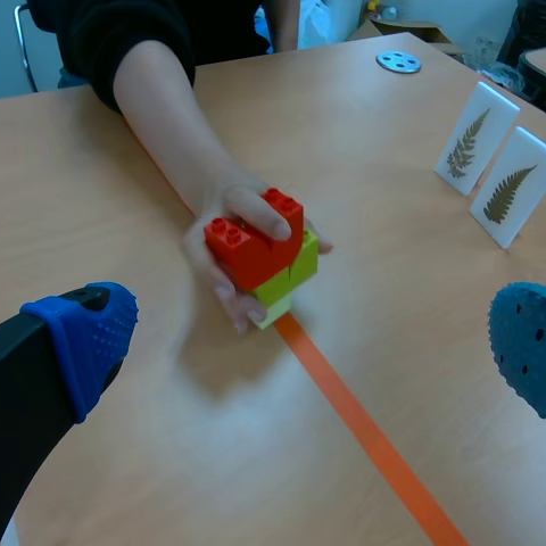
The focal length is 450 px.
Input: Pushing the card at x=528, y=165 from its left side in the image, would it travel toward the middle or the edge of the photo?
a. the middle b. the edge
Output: b
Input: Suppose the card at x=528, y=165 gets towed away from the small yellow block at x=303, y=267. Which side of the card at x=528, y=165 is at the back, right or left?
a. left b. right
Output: a
